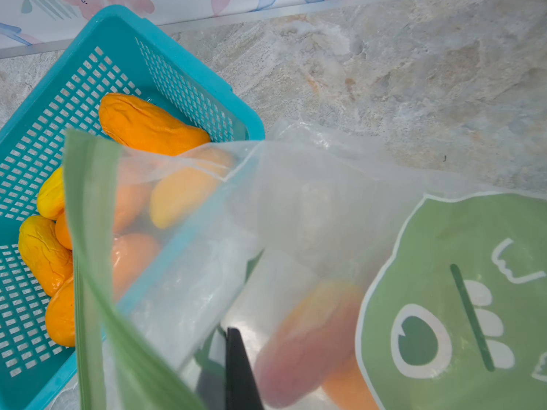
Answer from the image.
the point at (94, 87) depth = 0.285 meters
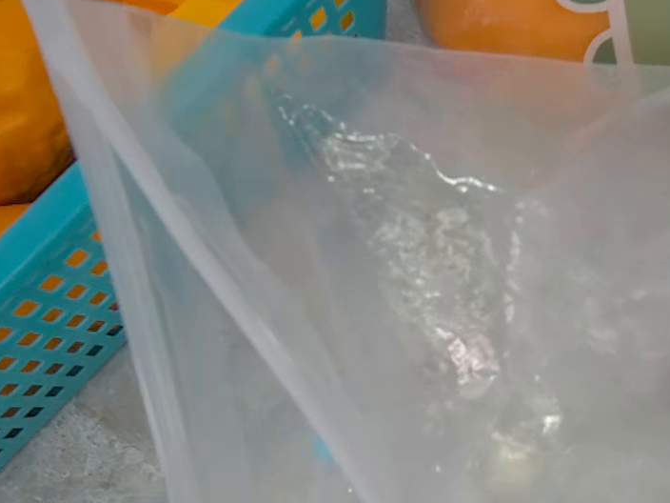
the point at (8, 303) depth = 0.219 meters
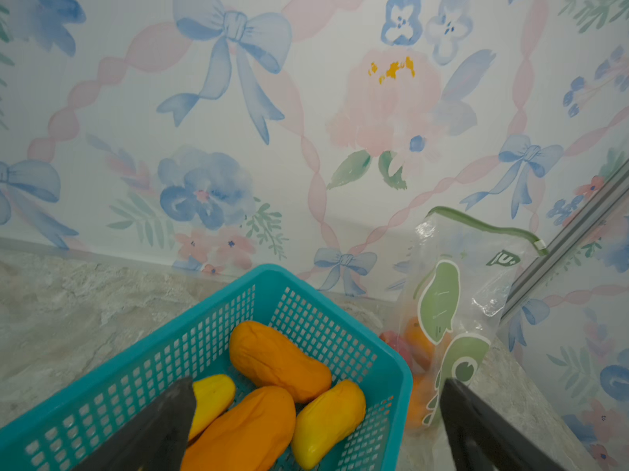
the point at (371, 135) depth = 0.444 meters
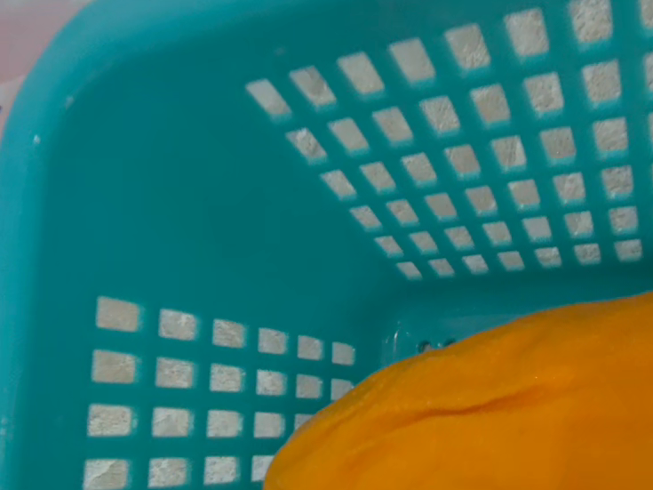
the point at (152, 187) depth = 0.142 meters
